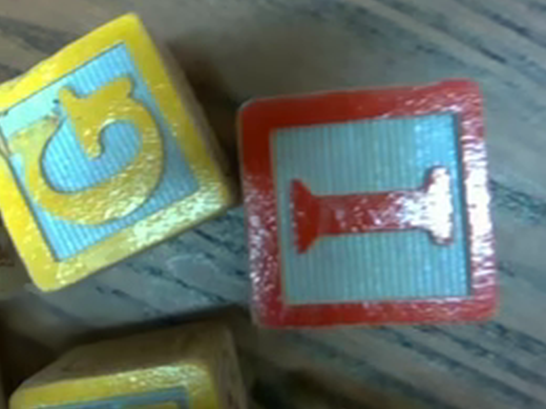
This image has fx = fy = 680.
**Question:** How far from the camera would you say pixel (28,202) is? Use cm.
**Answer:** It's roughly 8.8 cm from the lens.

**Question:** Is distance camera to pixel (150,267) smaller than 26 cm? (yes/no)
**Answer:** yes

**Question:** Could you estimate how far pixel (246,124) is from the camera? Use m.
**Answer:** I'd say 0.089 m.

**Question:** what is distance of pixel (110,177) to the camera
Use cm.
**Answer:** Roughly 8.8 cm.

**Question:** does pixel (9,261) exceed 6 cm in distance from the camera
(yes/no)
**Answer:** yes

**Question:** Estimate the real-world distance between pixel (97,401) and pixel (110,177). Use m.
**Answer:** approx 0.030 m

